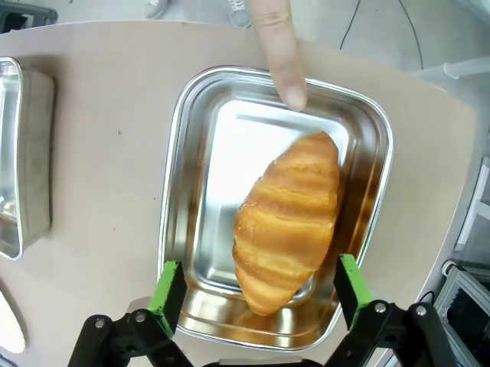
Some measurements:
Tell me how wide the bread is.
6.3 cm
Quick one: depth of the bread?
17.0 cm
